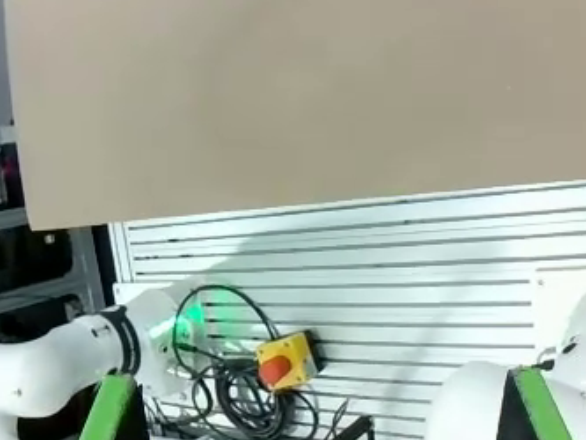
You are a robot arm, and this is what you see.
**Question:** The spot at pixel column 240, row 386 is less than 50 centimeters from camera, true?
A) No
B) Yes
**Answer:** A)

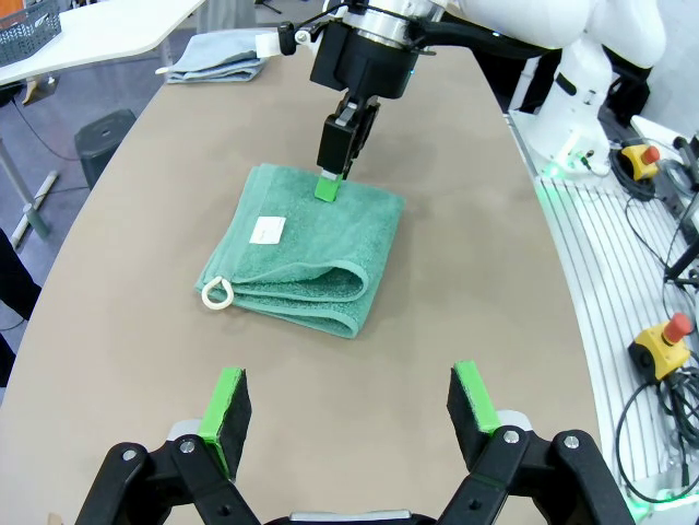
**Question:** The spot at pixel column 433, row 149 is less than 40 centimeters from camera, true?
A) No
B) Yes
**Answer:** A)

